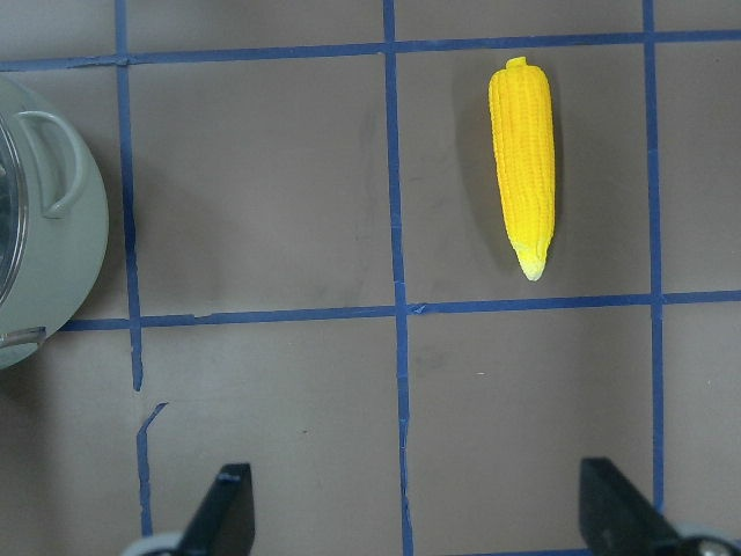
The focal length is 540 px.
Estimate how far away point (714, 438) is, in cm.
50.2
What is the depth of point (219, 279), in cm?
49.1
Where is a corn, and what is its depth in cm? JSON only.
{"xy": [518, 87], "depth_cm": 44.2}
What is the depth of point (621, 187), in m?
0.489
